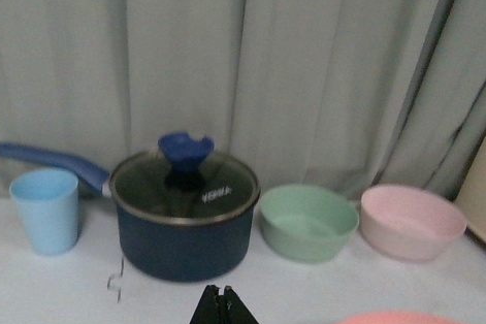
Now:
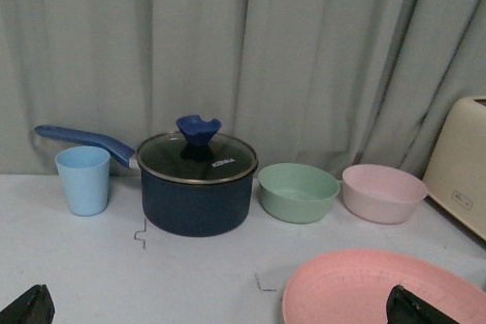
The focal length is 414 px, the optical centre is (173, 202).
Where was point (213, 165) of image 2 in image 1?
[203, 199]
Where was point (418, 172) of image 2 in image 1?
[450, 192]
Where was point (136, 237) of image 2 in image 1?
[110, 285]
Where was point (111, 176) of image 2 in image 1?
[84, 201]
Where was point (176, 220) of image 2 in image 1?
[159, 264]
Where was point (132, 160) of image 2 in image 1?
[106, 187]
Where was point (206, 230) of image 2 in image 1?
[197, 276]
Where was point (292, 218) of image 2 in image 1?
[301, 256]
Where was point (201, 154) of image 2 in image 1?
[190, 179]
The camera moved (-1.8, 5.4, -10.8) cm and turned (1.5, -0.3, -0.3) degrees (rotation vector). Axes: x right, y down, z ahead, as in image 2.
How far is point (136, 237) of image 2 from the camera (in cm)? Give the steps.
Match in image 1: (110, 285)
Lens distortion: small
Without the rotation = (110, 285) rotated by (-1.5, 0.3, 0.3) degrees = (111, 296)
Shift in y = 296 - 237 = 59 px
Pixels from centre = 296 - 202 = 94 px
Depth = (focal length × move down - pixels from centre × move ahead) / shift = (414 × 5.4 - 94 × (-10.8)) / 59 = (2235.6 - (-1015.2)) / 59 = 3250.8 / 59 = 55.1 cm
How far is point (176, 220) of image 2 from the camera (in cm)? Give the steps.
Match in image 1: (159, 264)
Lens distortion: small
Without the rotation = (159, 264) rotated by (-1.5, 0.3, 0.3) degrees = (161, 275)
Shift in y = 275 - 220 = 55 px
Pixels from centre = 275 - 202 = 73 px
Depth = (focal length × move down - pixels from centre × move ahead) / shift = (414 × 5.4 - 73 × (-10.8)) / 55 = (2235.6 - (-788.4)) / 55 = 3024 / 55 = 55.0 cm
